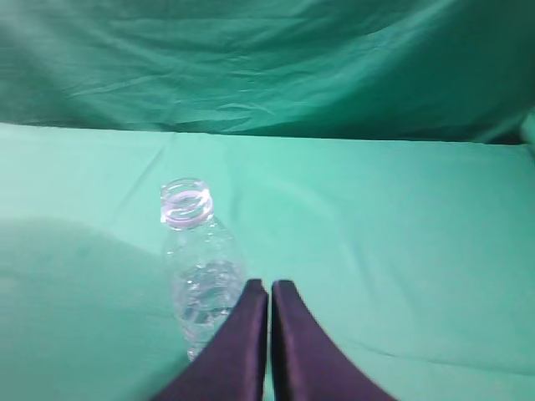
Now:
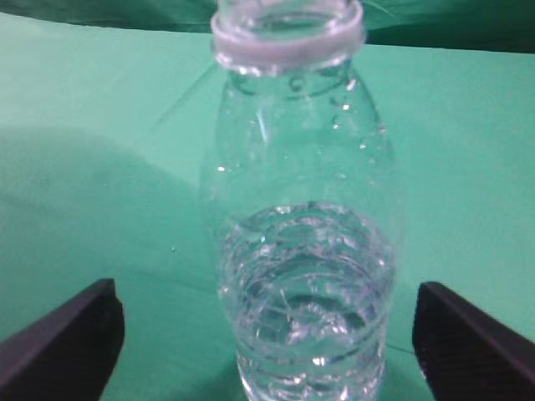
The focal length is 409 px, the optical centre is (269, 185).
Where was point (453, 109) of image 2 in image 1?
[313, 184]
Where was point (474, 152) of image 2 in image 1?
[322, 213]
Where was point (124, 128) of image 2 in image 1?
[94, 214]
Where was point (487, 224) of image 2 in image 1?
[324, 257]
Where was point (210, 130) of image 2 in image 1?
[157, 211]
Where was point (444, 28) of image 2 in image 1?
[312, 124]
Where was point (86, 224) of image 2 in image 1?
[81, 285]
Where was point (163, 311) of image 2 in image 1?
[141, 331]
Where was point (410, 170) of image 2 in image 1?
[285, 228]
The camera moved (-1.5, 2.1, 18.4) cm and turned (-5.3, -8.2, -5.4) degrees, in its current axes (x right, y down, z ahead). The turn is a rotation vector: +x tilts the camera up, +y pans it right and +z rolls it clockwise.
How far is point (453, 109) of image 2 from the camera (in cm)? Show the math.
Match in image 1: (313, 184)
Lens distortion: small
Without the rotation = (313, 184) rotated by (5.3, 8.2, 5.4) degrees = (376, 153)
Shift in x = 376 − 453 = -77 px
Pixels from centre = 376 − 269 = 107 px
Depth = (focal length × move right − pixels from centre × move ahead) / shift = (409 × (-1.5) − 107 × 18.4) / (-77) = (-613.5 − 1968.8) / (-77) = -2582.3 / (-77) = 33.5 cm
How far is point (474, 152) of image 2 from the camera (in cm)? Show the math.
Match in image 1: (322, 213)
Lens distortion: small
Without the rotation = (322, 213) rotated by (5.3, 8.2, 5.4) degrees = (382, 183)
Shift in x = 382 − 474 = -92 px
Pixels from centre = 382 − 269 = 113 px
Depth = (focal length × move right − pixels from centre × move ahead) / shift = (409 × (-1.5) − 113 × 18.4) / (-92) = (-613.5 − 2079.2) / (-92) = -2692.7 / (-92) = 29.3 cm
